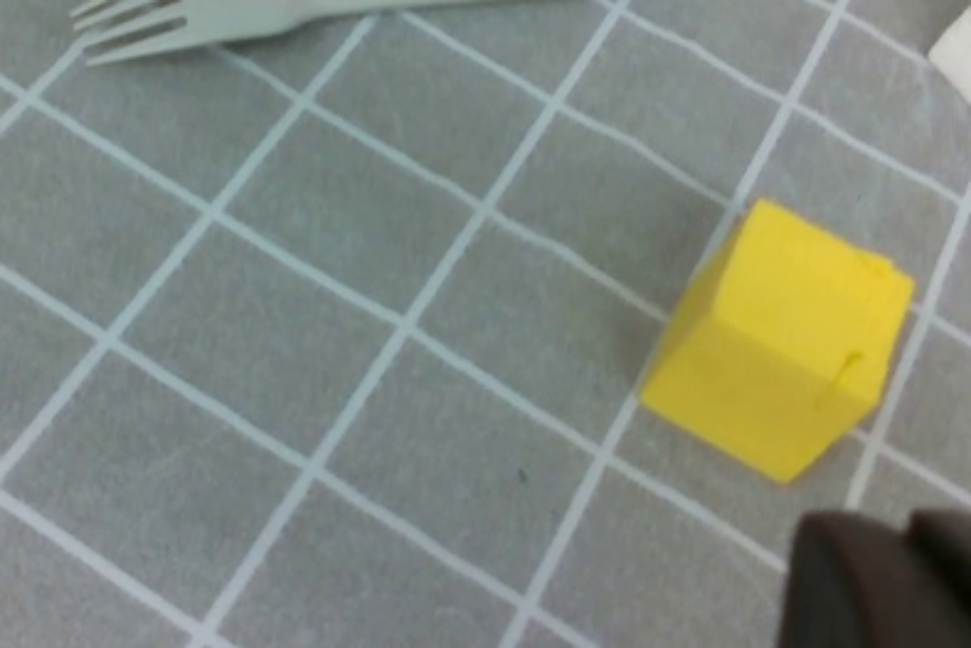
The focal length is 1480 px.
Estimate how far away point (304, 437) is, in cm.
29.2
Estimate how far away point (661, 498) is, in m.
0.30
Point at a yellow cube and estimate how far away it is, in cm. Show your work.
Position in the image: (775, 341)
Edge pixels: (727, 455), (836, 237)
Size in pixels = √((836 - 727)² + (455 - 237)²) = 244 px
True size ≈ 5.0 cm
Distance from the camera = focal length × true size / size in pixels = 1480 × 5.0 / 244 = 30.3 cm
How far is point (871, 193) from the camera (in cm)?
35.8
